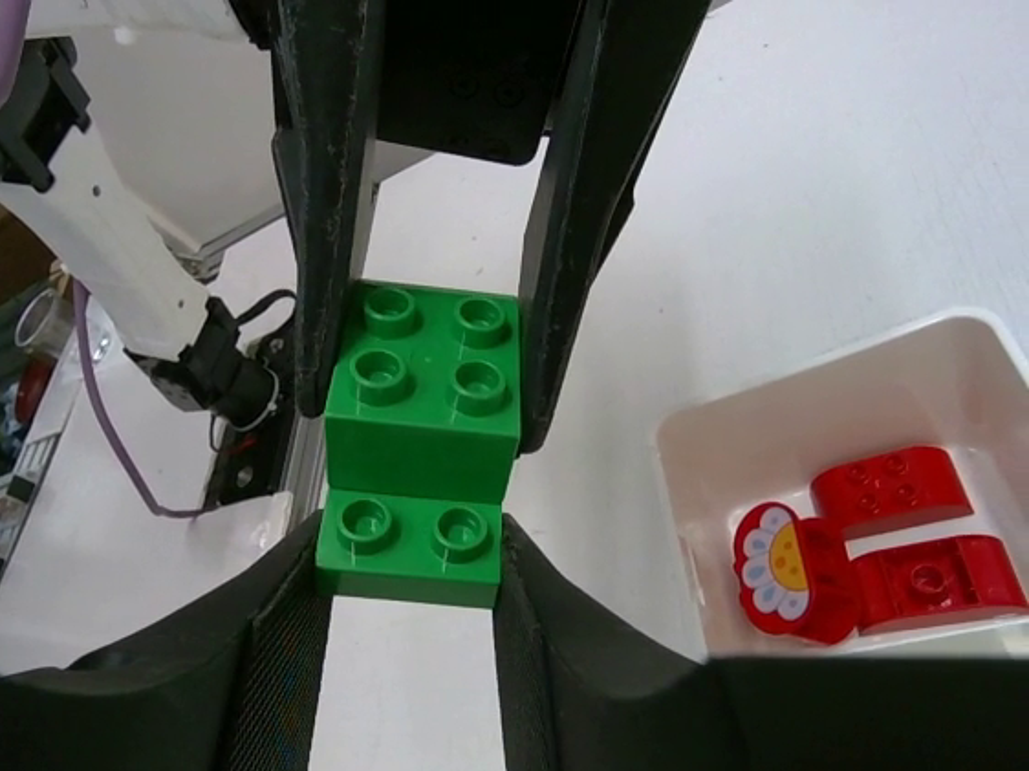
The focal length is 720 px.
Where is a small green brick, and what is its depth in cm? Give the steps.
Position in the image: (392, 548)
Edges: (319, 540), (498, 557)
Apparent span = √((498 - 319)² + (557 - 540)²) = 180 px
True span ≈ 3.1 cm
Distance from the camera = focal length × true span / apparent span = 720 × 3.1 / 180 = 12.4 cm
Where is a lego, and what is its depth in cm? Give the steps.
Position in the image: (909, 486)
Edges: (882, 455), (897, 528)
Apparent span = √((897 - 882)² + (528 - 455)²) = 75 px
True span ≈ 3.5 cm
Distance from the camera = focal length × true span / apparent span = 720 × 3.5 / 75 = 33.6 cm
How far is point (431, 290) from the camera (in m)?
0.13
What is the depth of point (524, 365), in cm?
12.5
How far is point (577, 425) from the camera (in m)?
0.48
